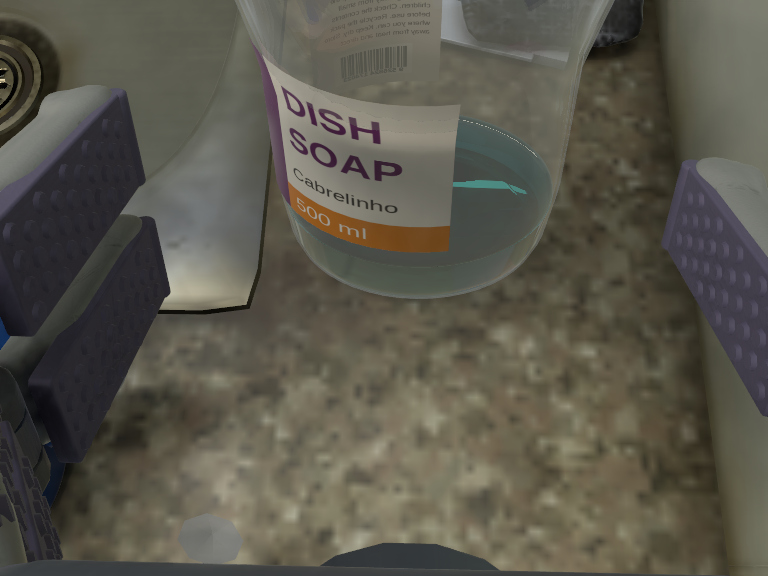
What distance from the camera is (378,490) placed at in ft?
0.725

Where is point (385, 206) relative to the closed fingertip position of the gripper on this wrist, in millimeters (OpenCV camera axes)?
(-4, -8, 49)

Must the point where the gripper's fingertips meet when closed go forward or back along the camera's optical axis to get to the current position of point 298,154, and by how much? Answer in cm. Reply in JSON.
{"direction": "forward", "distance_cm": 4.4}

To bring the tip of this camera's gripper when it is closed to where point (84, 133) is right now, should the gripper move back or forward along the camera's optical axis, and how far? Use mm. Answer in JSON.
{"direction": "back", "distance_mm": 19}

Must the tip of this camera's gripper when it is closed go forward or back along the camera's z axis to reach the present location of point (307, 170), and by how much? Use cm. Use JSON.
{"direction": "forward", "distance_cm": 4.8}

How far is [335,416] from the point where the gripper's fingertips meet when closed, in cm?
11.2

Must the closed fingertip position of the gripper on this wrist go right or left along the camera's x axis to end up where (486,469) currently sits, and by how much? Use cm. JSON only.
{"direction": "right", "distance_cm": 2.7}

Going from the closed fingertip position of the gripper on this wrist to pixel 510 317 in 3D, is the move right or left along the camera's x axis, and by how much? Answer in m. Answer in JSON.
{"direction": "right", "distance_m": 0.038}

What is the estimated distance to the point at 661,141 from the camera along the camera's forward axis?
0.261 meters

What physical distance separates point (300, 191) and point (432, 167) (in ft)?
0.146

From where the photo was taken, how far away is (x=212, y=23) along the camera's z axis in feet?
1.508

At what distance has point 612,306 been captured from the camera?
0.240 metres

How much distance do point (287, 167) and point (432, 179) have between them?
0.137 ft

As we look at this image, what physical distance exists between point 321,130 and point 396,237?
0.145 ft

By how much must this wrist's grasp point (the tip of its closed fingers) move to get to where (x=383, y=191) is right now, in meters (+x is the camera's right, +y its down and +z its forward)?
(-0.004, -0.011, 0.043)

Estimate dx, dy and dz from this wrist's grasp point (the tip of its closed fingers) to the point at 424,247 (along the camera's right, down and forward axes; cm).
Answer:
(0.7, 0.1, 6.7)

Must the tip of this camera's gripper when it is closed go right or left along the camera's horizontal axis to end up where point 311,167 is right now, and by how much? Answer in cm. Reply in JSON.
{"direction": "left", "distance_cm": 2.2}

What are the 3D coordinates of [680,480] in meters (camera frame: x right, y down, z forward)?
(0.090, 0.058, 0.219)

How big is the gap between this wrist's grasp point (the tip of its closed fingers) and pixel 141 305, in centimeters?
5.2

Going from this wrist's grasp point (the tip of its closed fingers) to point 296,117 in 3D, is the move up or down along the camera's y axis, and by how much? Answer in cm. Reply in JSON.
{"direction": "up", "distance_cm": 2.6}
